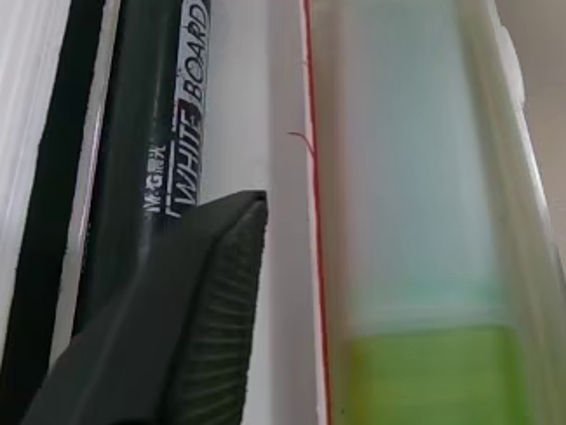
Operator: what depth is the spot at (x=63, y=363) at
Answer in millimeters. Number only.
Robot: 68
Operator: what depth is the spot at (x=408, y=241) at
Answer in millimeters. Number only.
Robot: 124
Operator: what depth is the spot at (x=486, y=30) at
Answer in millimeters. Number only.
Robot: 145
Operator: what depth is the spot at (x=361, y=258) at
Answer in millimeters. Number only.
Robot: 124
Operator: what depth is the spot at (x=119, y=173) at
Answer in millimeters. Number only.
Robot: 133
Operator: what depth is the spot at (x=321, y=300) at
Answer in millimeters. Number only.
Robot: 121
